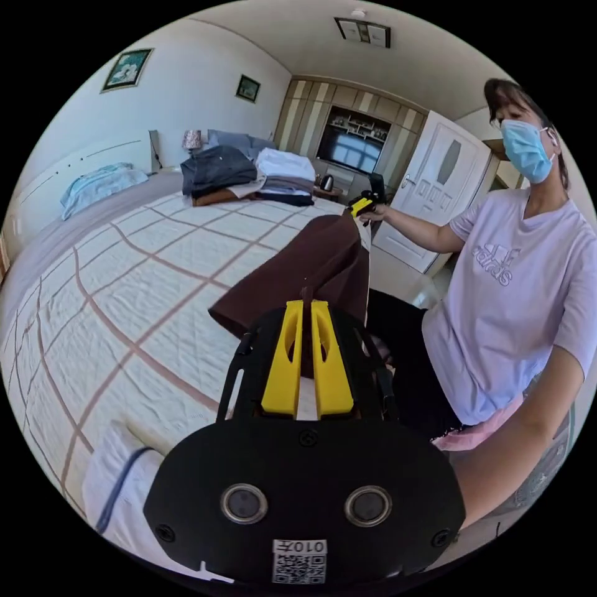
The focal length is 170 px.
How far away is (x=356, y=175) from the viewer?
3.136 m

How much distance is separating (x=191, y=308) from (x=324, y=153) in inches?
175.24

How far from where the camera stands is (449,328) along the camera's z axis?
371mm

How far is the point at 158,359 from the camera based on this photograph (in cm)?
20.9

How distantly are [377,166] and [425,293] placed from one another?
9.543 feet

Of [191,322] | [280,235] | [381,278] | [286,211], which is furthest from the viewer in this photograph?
[381,278]

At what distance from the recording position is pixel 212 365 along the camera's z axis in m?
0.232

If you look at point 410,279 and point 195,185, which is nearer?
point 195,185

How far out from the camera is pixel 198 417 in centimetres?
17.6

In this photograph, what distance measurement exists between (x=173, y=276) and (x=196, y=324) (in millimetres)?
159

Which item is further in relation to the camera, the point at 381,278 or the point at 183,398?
the point at 381,278

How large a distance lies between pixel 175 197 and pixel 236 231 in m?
0.593

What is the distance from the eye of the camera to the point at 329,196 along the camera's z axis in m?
2.614

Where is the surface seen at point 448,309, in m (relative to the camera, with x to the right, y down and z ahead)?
(0.412, 0.014, 0.385)

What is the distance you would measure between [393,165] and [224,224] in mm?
4012

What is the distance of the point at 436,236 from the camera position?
18.97 inches

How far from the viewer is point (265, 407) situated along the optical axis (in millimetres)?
61

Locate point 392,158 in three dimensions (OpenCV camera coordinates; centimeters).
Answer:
(190.1, -302.1, 256.3)

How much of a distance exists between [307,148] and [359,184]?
142.6 cm

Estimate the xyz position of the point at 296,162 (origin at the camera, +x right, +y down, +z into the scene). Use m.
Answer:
(-0.028, -0.788, 0.784)

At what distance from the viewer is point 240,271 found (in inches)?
15.45

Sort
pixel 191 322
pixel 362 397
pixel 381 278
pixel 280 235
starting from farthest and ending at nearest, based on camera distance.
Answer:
pixel 381 278 > pixel 280 235 > pixel 191 322 > pixel 362 397

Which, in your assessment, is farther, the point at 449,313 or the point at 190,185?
the point at 190,185
